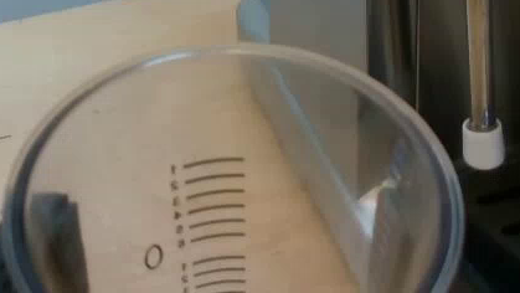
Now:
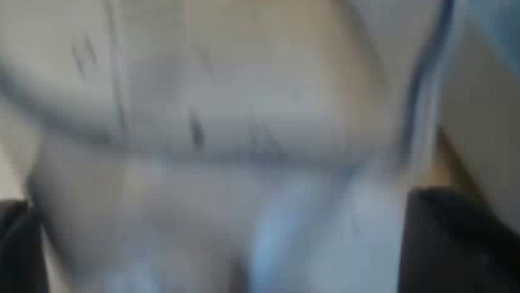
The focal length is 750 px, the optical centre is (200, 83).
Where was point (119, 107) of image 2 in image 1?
out of view
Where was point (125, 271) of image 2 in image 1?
out of view
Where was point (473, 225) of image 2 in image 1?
on the gripper
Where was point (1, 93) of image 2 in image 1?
out of view
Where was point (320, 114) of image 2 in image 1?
out of view
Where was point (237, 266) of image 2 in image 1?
out of view
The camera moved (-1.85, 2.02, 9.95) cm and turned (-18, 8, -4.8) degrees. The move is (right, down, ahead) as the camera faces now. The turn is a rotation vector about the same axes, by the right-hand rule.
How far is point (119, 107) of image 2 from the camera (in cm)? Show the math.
Match in image 1: out of view, so can't triangulate
Estimated depth ≈ 20.2 cm
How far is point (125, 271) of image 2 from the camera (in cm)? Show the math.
Match in image 1: out of view, so can't triangulate
Estimated depth ≈ 17.2 cm
